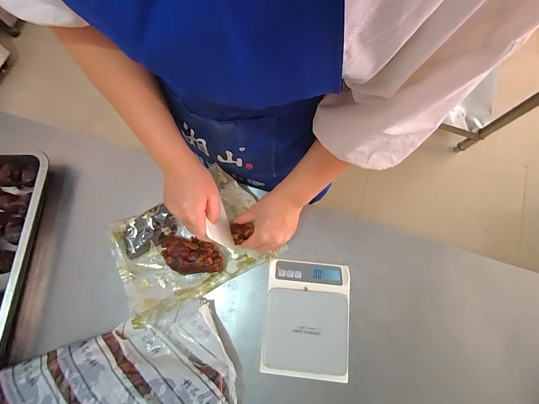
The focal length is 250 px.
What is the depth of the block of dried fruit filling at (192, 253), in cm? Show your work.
Edge pixels: (161, 255), (222, 255)
Actual span ~ 11.5 cm
Apparent span = 222 - 161 = 61 px
Depth = focal length * actual span / apparent span = 250 * 11.5 / 61 = 47.1 cm
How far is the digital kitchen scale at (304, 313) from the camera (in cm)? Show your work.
Edge pixels: (304, 261), (304, 378)
Actual span ~ 20.8 cm
Apparent span = 378 - 261 = 117 px
Depth = focal length * actual span / apparent span = 250 * 20.8 / 117 = 44.4 cm
